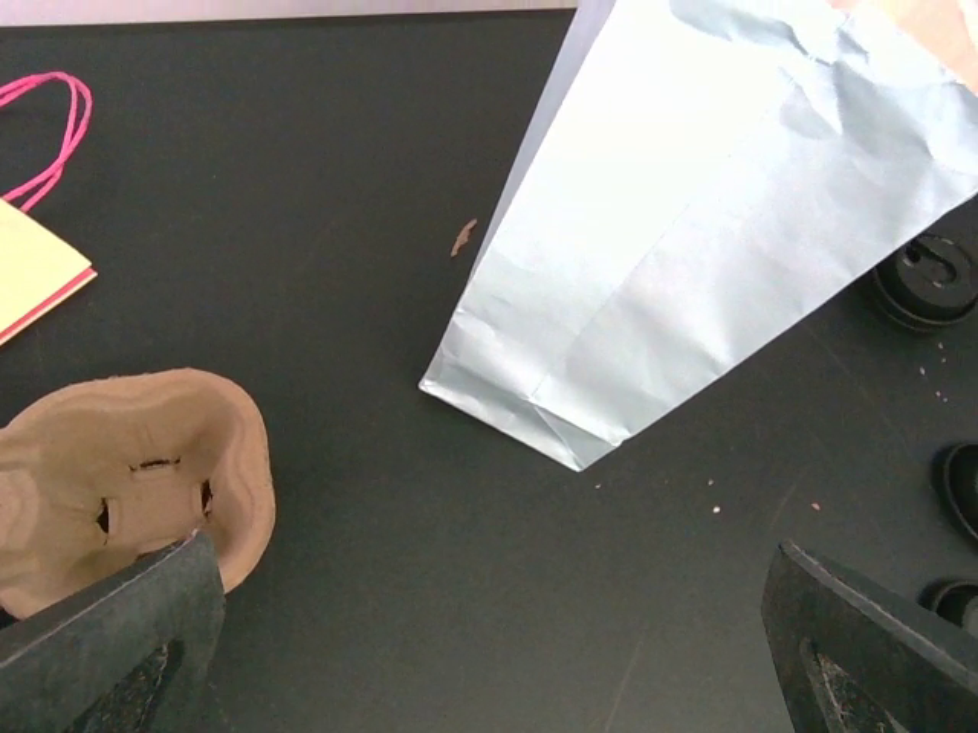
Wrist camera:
Query: Which side should I shove the brown pulp cup carrier from, right or left, so it slides out of the frame across the closer side edge?
Result: Right.
Query: Where should a robot be, right or left of the brown pulp cup carrier, to push it away from the side edge of the picture it's nearest?
Result: Left.
Query: Sweeping your eyes across from the left edge, would the white bag @ (728, 156) be seen after or before the midpoint?
Result: After.
